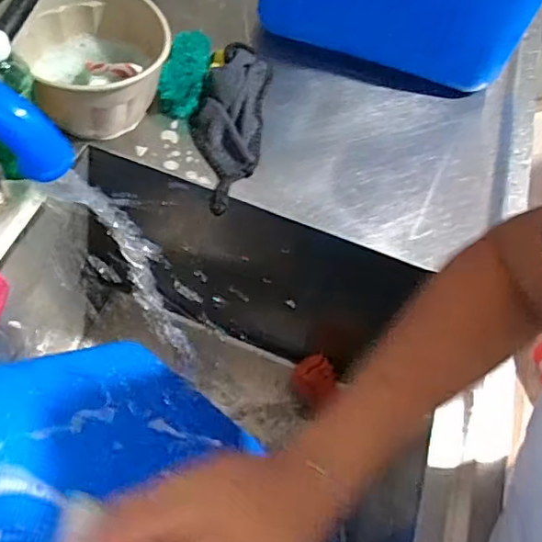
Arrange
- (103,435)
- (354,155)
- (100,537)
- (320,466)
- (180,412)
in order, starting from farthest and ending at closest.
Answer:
1. (354,155)
2. (180,412)
3. (103,435)
4. (320,466)
5. (100,537)

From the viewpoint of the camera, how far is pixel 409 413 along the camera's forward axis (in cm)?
42.4

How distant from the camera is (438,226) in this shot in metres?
0.64

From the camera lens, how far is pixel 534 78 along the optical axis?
75.4 centimetres

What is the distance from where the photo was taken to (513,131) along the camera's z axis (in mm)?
712

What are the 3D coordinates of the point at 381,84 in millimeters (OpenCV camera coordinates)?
(144, -245, 735)

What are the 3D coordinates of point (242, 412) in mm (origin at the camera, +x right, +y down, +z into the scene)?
(-44, 197, 869)

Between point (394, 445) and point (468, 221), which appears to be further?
point (468, 221)

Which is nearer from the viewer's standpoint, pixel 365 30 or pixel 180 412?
pixel 180 412

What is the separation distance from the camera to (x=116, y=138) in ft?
2.07

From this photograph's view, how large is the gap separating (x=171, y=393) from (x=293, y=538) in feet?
0.90

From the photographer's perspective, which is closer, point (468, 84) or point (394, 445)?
point (394, 445)

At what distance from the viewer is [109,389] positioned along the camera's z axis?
54.7 centimetres

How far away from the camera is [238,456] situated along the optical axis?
41.8 centimetres

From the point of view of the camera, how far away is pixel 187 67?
652 mm

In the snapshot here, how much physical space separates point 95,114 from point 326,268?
0.31 meters

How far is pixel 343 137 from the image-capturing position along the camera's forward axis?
2.237 feet

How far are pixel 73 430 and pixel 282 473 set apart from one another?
0.541 feet

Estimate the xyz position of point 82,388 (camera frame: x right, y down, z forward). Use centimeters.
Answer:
(-17.0, 10.3, 52.2)

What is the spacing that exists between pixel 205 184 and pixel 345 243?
16.4 centimetres

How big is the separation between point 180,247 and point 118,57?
0.26m

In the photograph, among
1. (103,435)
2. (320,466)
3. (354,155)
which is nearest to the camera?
(320,466)

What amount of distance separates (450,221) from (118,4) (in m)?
0.45
